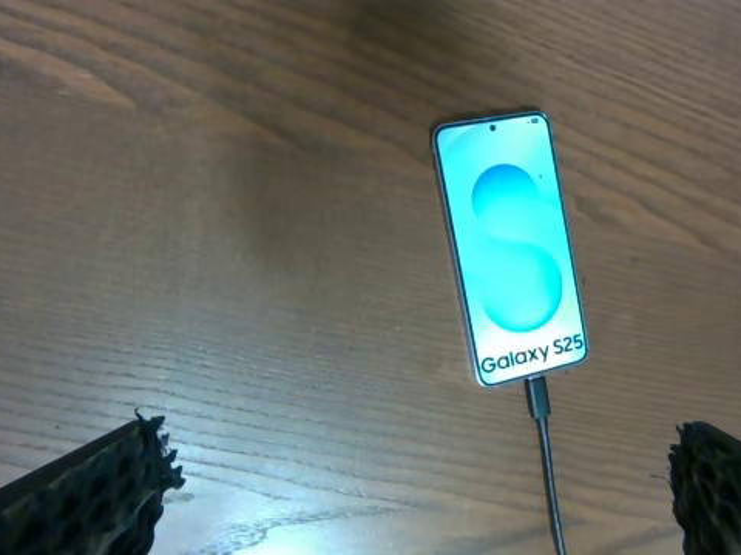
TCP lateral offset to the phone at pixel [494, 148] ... right by 1.9 in
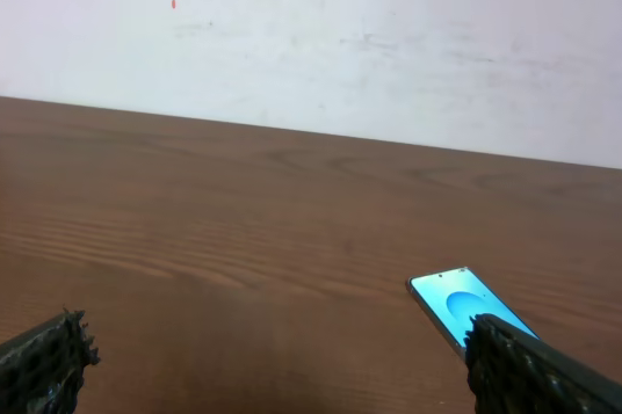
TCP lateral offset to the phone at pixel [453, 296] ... right by 6.3 in
